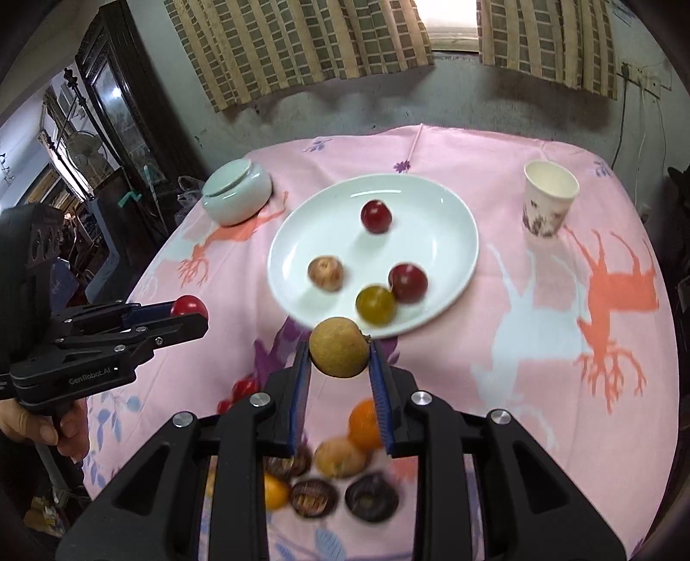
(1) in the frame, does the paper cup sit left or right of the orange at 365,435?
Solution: Right
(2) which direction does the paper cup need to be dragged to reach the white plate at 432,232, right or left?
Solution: Left
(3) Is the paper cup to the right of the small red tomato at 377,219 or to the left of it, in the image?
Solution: Right
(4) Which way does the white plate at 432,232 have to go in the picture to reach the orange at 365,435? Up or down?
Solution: Down
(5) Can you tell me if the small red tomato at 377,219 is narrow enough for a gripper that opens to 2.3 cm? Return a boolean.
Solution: False
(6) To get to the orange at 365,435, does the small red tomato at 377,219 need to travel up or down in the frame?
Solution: Down
